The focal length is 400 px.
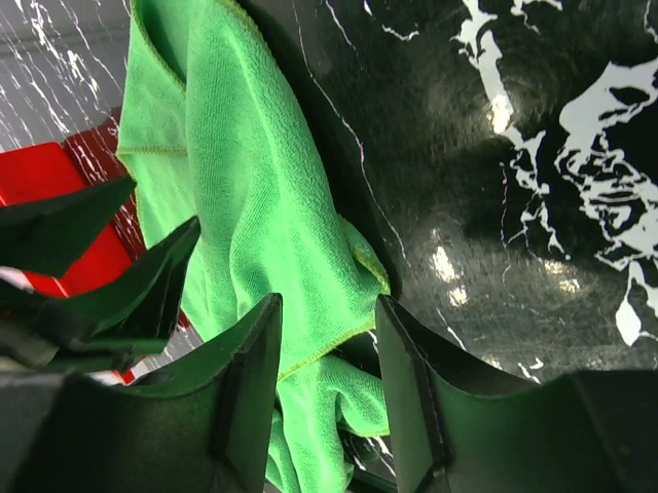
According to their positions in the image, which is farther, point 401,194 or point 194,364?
point 401,194

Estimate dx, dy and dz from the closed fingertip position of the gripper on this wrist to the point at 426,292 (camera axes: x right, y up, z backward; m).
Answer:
(0.043, 0.001, -0.028)

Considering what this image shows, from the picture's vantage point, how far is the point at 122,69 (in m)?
0.266

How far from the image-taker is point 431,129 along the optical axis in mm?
138

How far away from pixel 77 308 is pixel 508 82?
0.183 m

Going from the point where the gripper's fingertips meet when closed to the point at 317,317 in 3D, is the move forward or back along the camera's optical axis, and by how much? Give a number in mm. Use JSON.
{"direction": "forward", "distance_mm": 71}

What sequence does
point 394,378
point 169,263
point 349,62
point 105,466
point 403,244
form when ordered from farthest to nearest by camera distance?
1. point 169,263
2. point 403,244
3. point 349,62
4. point 394,378
5. point 105,466

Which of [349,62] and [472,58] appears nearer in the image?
[472,58]

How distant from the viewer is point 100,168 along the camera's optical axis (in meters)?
0.397

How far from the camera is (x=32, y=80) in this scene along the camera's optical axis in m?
0.407

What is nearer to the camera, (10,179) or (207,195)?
(207,195)

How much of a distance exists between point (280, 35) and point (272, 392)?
13.7cm

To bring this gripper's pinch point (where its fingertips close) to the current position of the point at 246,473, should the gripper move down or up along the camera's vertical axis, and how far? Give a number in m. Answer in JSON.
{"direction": "down", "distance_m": 0.030}

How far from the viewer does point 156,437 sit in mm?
51

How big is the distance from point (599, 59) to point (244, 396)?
116 mm

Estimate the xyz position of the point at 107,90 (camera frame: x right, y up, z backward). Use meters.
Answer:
(-0.169, 0.120, -0.298)

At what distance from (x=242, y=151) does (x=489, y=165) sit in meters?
0.129

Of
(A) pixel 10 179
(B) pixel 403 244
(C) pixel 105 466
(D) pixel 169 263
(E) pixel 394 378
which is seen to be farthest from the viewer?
(A) pixel 10 179

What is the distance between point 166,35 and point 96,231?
0.125 meters

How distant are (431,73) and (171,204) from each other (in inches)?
9.19

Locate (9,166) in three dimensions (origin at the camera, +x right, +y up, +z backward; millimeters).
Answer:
(-326, 85, -402)

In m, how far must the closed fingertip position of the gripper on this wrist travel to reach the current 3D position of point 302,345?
0.109

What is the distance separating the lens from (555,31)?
0.101 meters

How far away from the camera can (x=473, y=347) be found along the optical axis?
0.571 ft

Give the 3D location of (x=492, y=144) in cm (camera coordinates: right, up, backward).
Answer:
(5.0, 3.4, -12.6)

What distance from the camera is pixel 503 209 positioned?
0.441ft

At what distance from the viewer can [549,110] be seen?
0.364 ft
